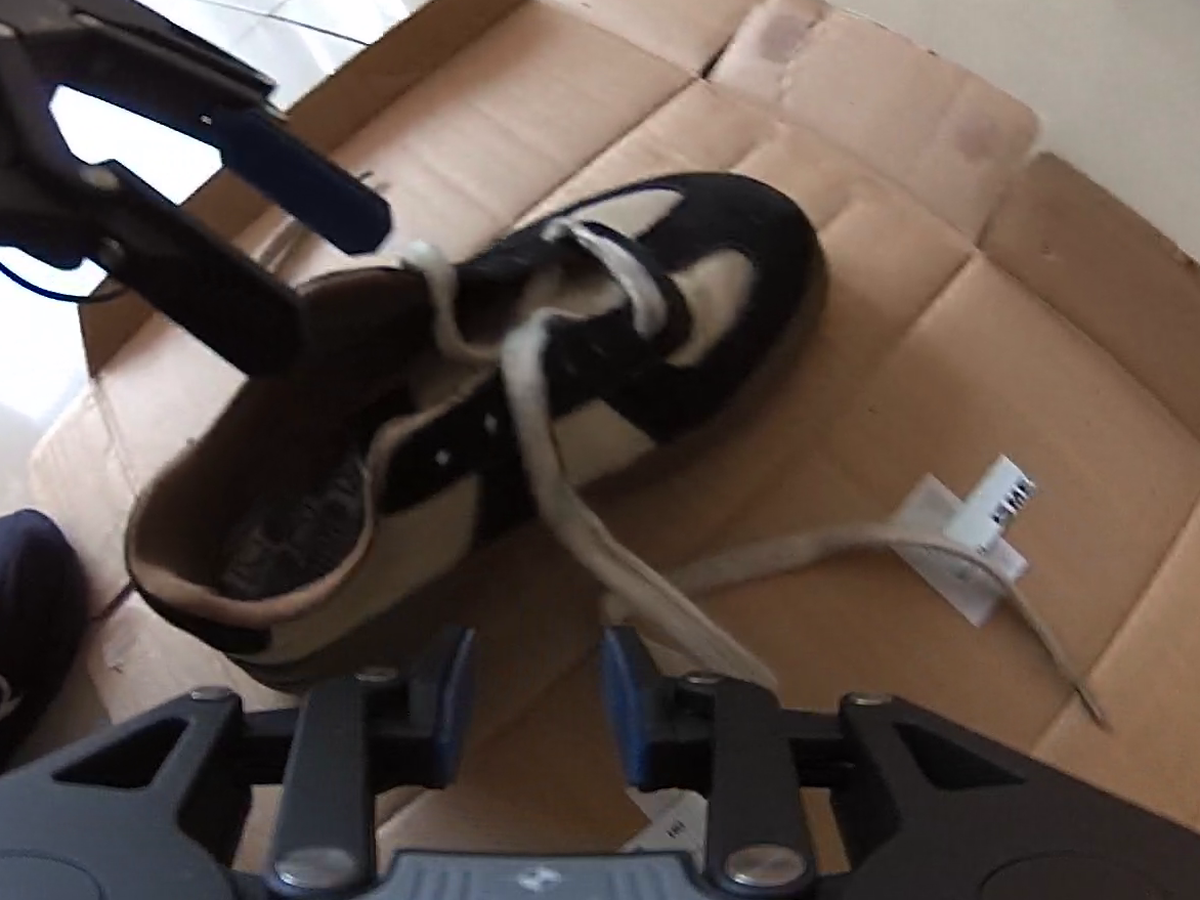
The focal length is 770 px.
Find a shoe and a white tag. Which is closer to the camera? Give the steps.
Shoe: at (451, 404), depth ~ 17.1 cm
White tag: at (974, 519), depth ~ 22.3 cm
Depths: 17.1 < 22.3
Closer to the camera: shoe
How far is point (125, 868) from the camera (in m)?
0.048
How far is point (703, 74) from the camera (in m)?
0.324
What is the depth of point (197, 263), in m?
0.124
